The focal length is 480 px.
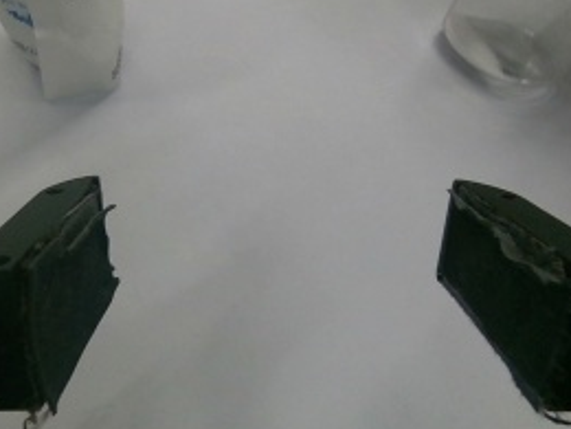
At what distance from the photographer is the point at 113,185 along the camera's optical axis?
186 millimetres

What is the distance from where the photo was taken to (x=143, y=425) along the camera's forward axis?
140 mm

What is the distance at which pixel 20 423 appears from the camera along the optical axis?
13.1 cm

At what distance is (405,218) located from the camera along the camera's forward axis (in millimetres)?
218

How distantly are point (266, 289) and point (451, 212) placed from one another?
9.1 cm

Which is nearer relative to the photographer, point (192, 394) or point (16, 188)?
point (192, 394)

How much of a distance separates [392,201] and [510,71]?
0.12 m

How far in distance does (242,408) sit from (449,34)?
9.69 inches

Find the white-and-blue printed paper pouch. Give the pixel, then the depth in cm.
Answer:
(58, 16), 16.9 cm

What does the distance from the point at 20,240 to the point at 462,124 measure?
0.811 ft

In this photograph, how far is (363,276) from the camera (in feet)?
0.64

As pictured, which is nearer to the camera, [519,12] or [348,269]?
[348,269]

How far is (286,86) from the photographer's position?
249 mm

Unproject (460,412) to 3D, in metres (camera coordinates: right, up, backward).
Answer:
(0.061, -0.069, -0.172)

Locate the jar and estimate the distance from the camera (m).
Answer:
(523, 23), 0.260 m

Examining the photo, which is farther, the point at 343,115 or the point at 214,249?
the point at 343,115

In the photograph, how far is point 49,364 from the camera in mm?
74

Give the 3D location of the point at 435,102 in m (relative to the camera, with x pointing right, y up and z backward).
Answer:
(0.084, 0.063, -0.276)

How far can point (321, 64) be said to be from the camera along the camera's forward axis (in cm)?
26.9
